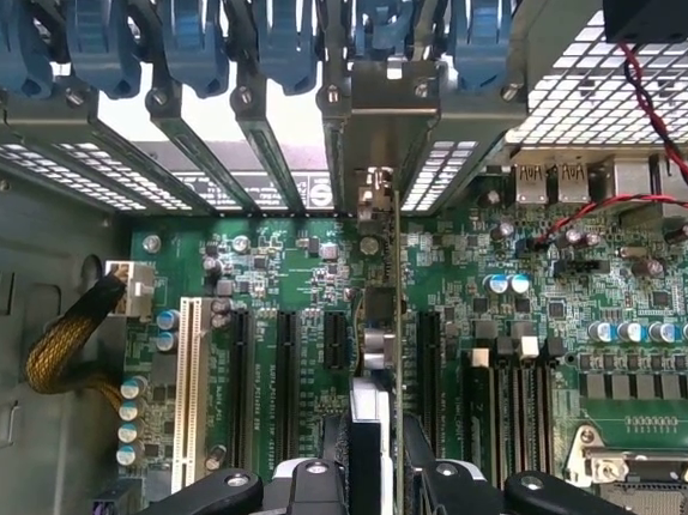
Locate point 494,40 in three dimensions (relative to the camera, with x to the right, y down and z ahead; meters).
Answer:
(0.030, -0.044, 0.095)

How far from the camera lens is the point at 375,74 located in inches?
4.27

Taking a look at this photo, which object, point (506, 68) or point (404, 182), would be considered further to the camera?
point (404, 182)

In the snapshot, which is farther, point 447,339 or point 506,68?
point 447,339

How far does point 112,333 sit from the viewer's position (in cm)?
20.4

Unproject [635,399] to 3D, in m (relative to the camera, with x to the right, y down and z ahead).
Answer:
(0.126, 0.062, 0.206)

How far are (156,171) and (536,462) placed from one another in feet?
0.63

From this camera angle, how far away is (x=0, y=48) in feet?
0.32

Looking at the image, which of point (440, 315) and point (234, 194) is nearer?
point (234, 194)

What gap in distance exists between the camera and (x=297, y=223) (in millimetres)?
218

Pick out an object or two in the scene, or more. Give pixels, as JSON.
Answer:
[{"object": "gpu", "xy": [384, 317]}]

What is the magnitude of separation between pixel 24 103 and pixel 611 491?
24.9cm

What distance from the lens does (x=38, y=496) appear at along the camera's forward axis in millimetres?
166

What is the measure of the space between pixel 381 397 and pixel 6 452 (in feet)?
0.40

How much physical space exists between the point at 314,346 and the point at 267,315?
0.03 meters

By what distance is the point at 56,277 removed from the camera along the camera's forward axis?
17.6 centimetres

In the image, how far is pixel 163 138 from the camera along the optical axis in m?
0.13

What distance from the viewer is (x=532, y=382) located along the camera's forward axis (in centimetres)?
20.5
